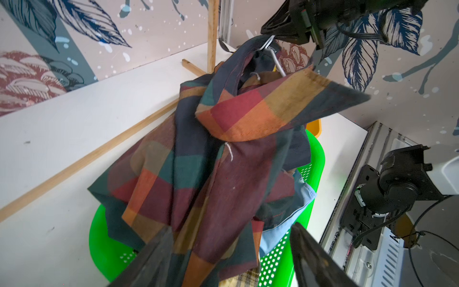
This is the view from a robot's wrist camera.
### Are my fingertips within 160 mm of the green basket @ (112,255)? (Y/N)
N

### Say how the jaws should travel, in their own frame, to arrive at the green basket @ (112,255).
left: 147 mm, down: 126 mm, forward: 58 mm

